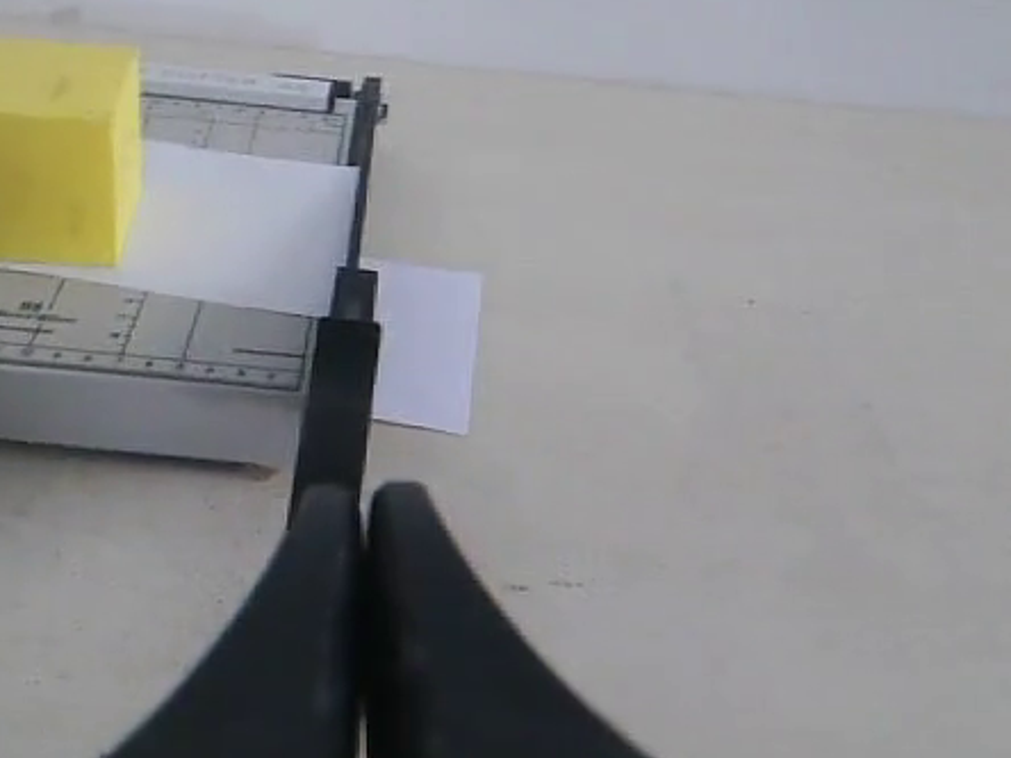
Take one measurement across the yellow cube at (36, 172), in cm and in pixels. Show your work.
Actual size: about 8.4 cm
Edges: (36, 39), (36, 262)
Size in pixels = 262 - 39 = 223 px
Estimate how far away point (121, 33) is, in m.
0.68
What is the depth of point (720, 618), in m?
0.35
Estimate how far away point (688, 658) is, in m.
0.33
